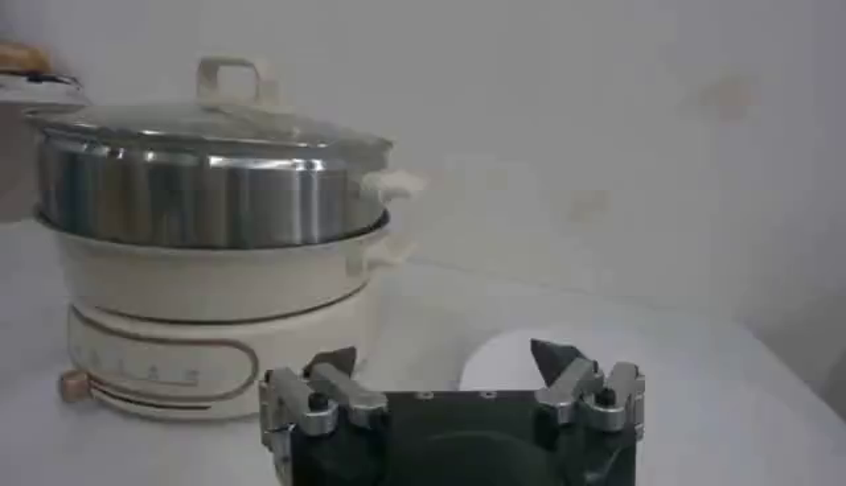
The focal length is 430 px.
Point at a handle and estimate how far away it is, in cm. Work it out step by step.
Location: (386, 184)
Opposite edges: (361, 186), (424, 186)
Apparent size = 424 - 361 = 63 px
Physical size ≈ 5.3 cm
Depth = focal length · physical size / apparent size = 430 · 5.3 / 63 = 36.2 cm
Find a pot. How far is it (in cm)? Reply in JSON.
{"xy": [218, 172], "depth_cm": 27.8}
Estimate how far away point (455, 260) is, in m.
0.76
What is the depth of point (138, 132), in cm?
26.8
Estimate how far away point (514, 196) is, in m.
0.70
